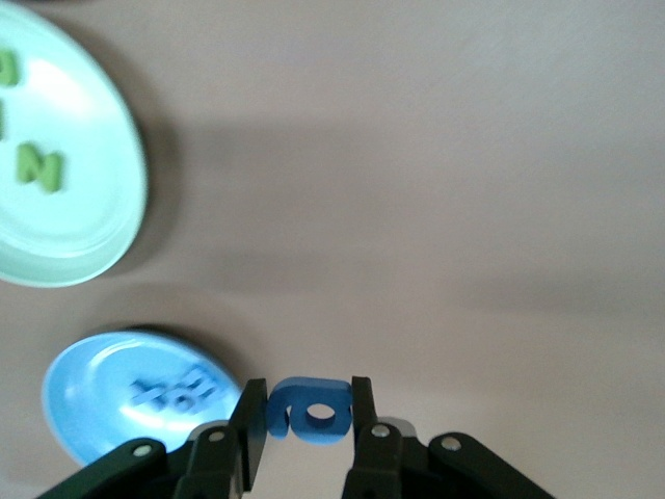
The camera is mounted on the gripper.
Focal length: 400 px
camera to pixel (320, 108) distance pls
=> 27.5 centimetres.
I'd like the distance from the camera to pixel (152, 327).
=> 35.6 centimetres.
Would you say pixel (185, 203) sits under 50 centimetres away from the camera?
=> Yes.
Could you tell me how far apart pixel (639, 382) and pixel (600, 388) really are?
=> 3.0 centimetres.
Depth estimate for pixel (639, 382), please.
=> 33.0 centimetres.
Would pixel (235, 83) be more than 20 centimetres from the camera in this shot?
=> Yes.
